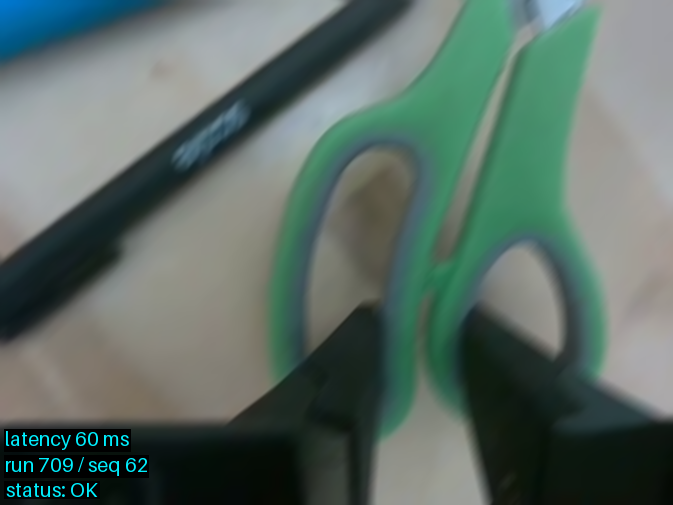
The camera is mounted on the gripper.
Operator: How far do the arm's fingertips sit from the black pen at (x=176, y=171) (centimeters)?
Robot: 6.3 cm
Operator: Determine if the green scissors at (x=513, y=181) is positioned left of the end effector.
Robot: no
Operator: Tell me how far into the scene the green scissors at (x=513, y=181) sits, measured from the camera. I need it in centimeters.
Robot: 9.6 cm
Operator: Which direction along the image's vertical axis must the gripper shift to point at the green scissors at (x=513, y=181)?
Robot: up
